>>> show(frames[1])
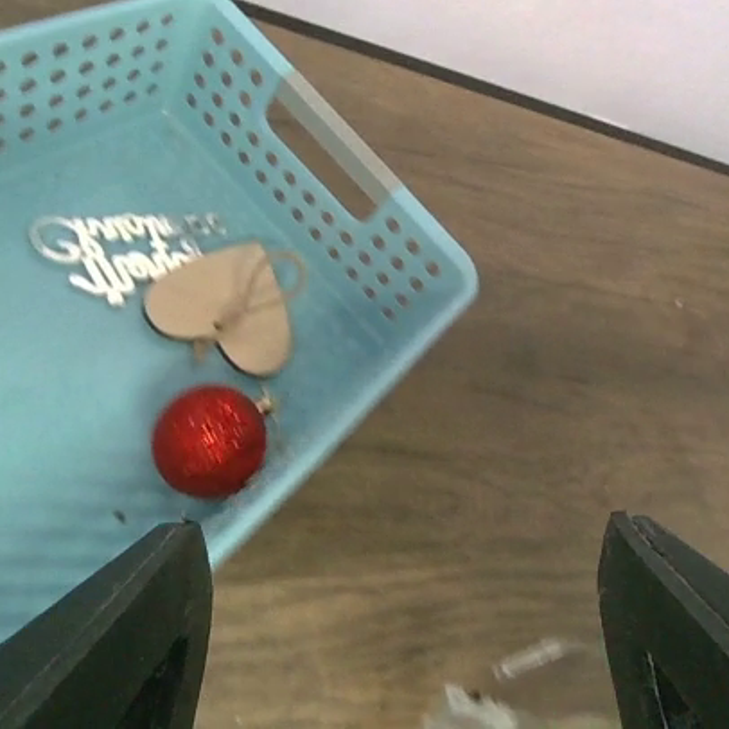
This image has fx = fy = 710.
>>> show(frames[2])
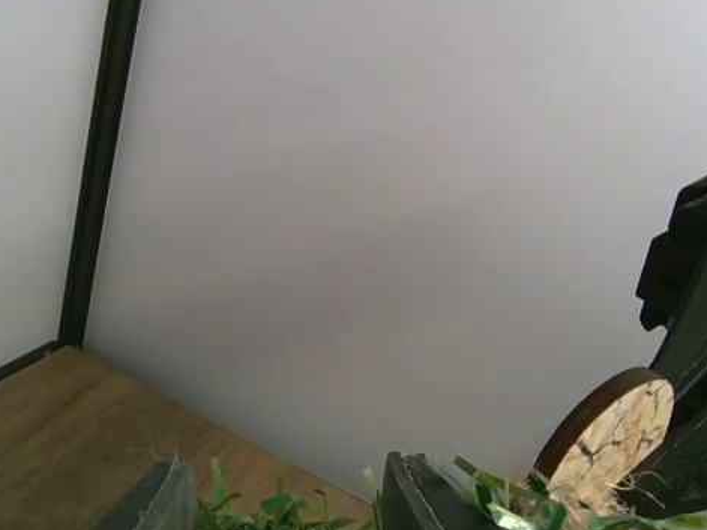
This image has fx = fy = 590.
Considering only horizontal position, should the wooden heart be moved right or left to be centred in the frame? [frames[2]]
Left
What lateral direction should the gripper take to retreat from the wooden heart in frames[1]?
Right
